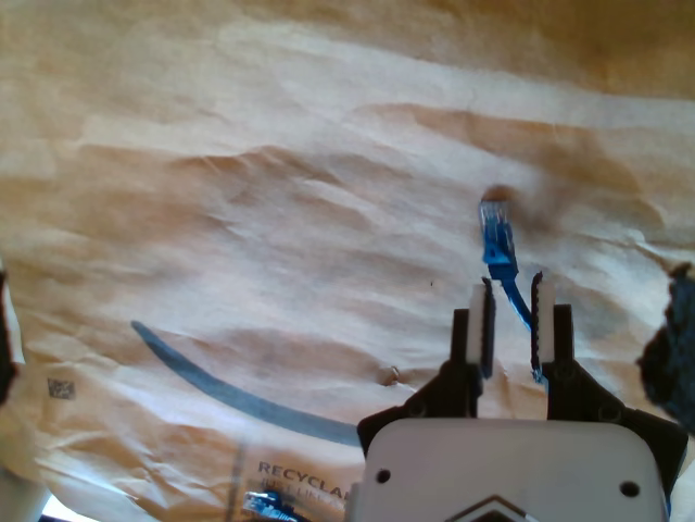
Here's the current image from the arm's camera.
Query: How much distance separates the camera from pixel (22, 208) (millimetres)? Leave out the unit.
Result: 353
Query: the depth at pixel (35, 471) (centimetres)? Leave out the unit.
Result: 54.5
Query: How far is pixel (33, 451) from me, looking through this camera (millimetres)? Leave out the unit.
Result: 524
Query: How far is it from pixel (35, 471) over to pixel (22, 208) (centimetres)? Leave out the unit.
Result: 28.8
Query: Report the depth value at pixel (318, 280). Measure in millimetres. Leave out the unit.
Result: 344
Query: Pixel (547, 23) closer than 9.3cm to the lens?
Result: No.
